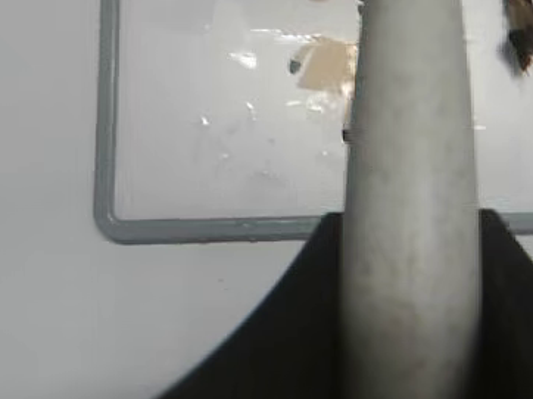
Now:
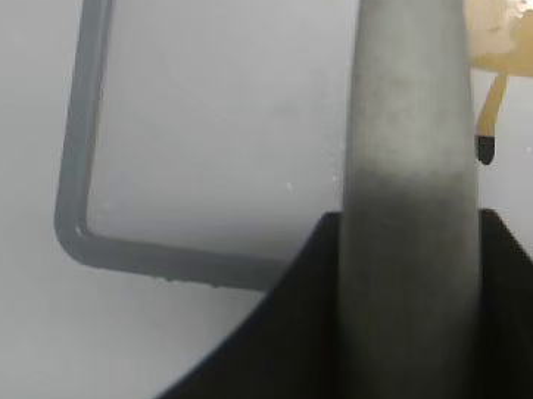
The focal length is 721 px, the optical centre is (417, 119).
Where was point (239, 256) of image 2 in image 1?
[213, 217]
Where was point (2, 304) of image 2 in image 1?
[54, 277]
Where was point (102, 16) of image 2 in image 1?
[108, 88]
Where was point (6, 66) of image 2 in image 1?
[41, 127]
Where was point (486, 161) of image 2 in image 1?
[351, 141]
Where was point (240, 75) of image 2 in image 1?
[201, 112]
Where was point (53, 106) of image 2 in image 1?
[77, 147]
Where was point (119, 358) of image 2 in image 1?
[140, 296]
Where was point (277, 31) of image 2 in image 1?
[221, 84]
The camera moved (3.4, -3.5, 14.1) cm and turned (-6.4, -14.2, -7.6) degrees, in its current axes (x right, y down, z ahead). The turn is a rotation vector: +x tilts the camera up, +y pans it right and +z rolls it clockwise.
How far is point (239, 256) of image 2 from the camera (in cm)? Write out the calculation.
Same point in image 1: (213, 217)
Lens distortion: small
Without the rotation = (213, 217) rotated by (6.4, 14.2, 7.6) degrees = (392, 119)
Shift in x = 392 - 239 = 153 px
Pixels from centre = 392 - 417 = -25 px
Depth = (focal length × move right - pixels from centre × move ahead) / shift = (721 × 3.4 - (-25) × 14.1) / 153 = (2451.4 - (-352.5)) / 153 = 2803.9 / 153 = 18.3 cm
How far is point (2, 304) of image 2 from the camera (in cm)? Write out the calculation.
Same point in image 1: (54, 277)
Lens distortion: small
Without the rotation = (54, 277) rotated by (6.4, 14.2, 7.6) degrees = (249, 151)
Shift in x = 249 - 2 = 247 px
Pixels from centre = 249 - 417 = -168 px
Depth = (focal length × move right - pixels from centre × move ahead) / shift = (721 × 3.4 - (-168) × 14.1) / 247 = (2451.4 - (-2368.8)) / 247 = 4820.2 / 247 = 19.5 cm
